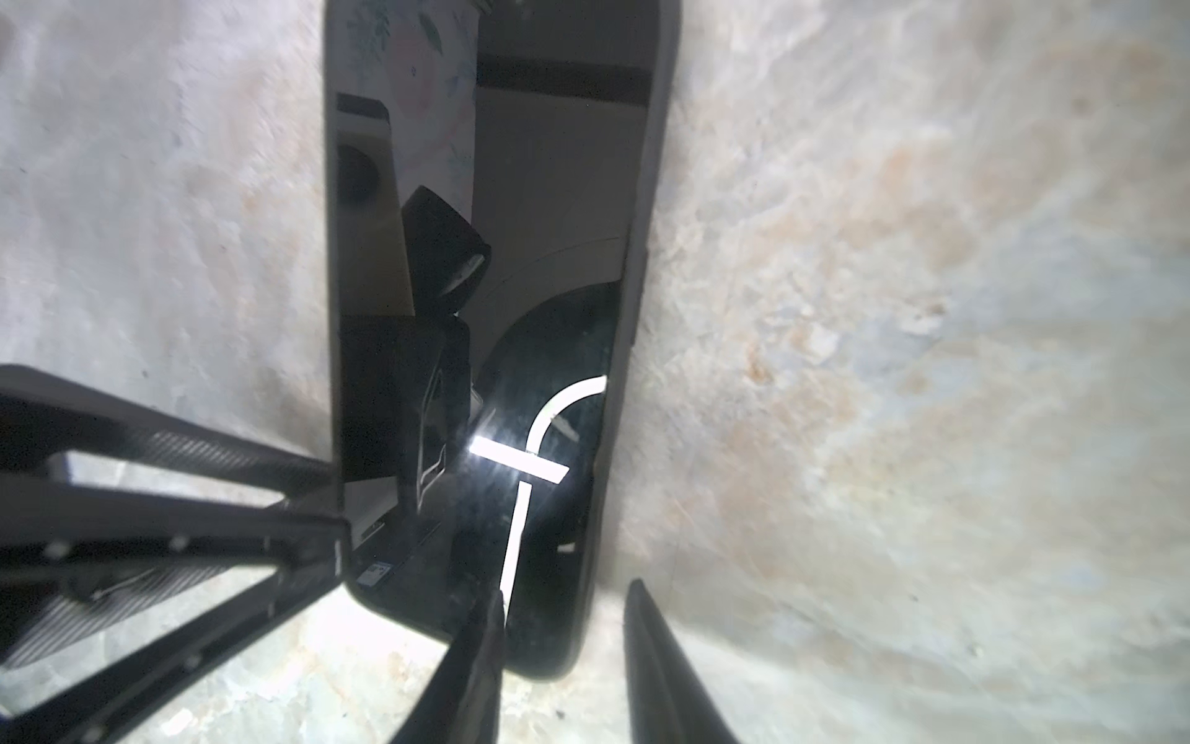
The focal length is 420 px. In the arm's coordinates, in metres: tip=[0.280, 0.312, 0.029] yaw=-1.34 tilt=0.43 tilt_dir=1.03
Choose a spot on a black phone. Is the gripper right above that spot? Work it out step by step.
Black phone: pixel (498, 106)
Spot straight below the gripper: (575, 576)
Gap right in the picture ≈ -0.018 m
Gap up in the picture ≈ 0.104 m
Picture right, in the arm's axes = (cos(yaw), sin(yaw)) = (cos(-1.34), sin(-1.34)) = (0.229, -0.973)
Picture up, in the arm's axes = (-sin(yaw), cos(yaw)) = (0.973, 0.229)
Move = gap right · picture right + gap up · picture up = -0.018 · (0.229, -0.973) + 0.104 · (0.973, 0.229) = (0.097, 0.041) m
Goal = tip + move = (0.280, 0.312) + (0.097, 0.041) = (0.377, 0.353) m
Length of the move = √(0.097² + 0.041²) = 0.105 m
Lined up (within 0.02 m)? 0.105 ≥ 0.02, so no
